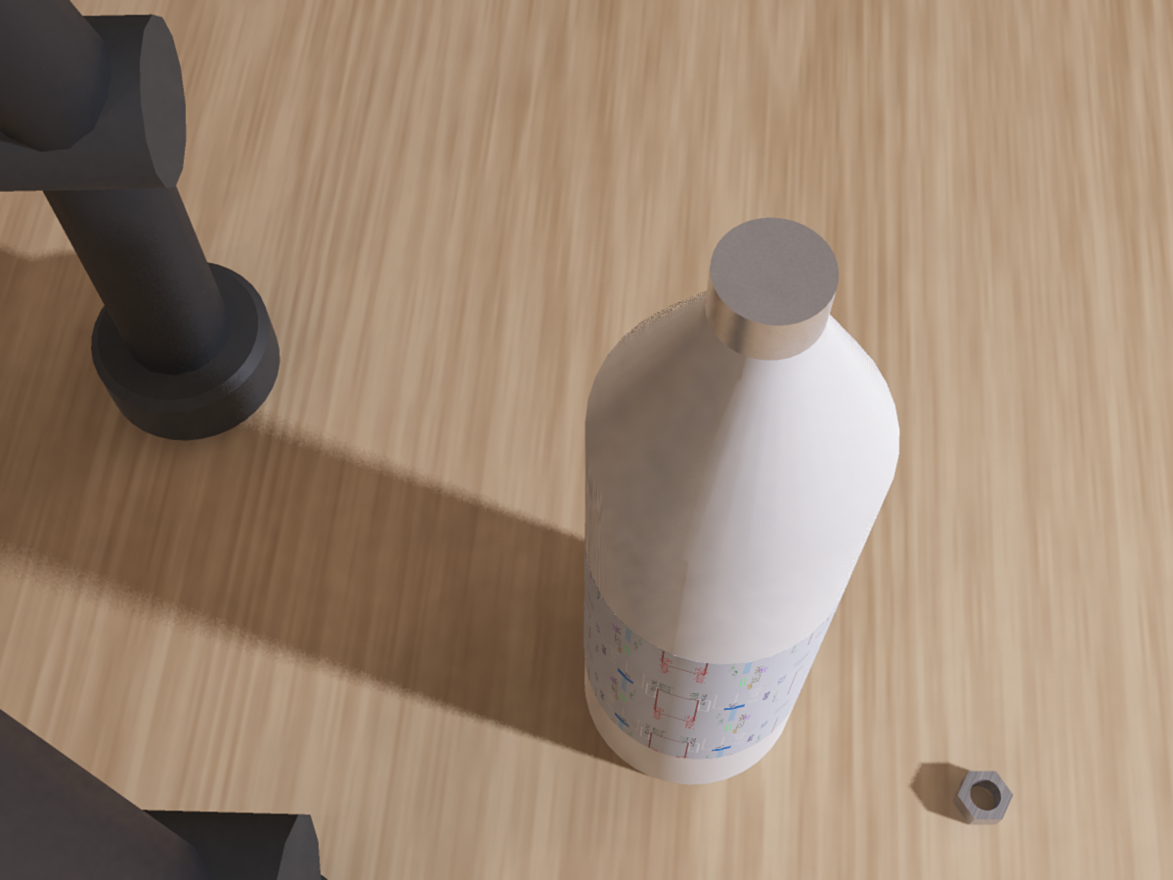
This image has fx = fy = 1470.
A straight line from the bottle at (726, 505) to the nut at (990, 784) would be 27.6 cm long.
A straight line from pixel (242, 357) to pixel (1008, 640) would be 35.4 cm long.
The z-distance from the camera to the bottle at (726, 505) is 38.0 cm.
